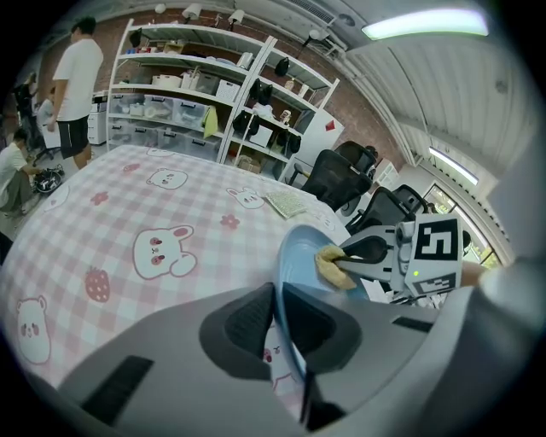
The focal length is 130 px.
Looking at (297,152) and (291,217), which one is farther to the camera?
(297,152)

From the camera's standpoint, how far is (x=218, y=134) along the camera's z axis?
1.44 metres

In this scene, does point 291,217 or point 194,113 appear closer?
point 291,217

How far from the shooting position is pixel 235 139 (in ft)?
4.98

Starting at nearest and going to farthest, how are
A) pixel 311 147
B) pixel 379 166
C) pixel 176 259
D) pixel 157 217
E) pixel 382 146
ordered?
pixel 176 259, pixel 157 217, pixel 311 147, pixel 382 146, pixel 379 166

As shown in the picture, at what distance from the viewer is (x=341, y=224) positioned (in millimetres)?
467

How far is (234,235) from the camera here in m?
0.20

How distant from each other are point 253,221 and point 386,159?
4.17 m

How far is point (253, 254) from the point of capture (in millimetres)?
196

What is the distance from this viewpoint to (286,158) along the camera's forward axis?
1875 mm

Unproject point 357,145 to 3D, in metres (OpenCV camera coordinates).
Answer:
(0.574, -0.502, 0.707)

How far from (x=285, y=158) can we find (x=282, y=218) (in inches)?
71.60

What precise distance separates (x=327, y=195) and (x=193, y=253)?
3.536 ft

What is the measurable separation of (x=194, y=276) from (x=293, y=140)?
6.428 ft

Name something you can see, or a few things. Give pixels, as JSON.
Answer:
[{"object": "standing person", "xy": [73, 86]}]

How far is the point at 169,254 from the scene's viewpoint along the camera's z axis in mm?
133

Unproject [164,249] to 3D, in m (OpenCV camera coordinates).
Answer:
(-0.138, 0.038, 0.133)

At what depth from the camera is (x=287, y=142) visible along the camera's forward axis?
163.1 centimetres
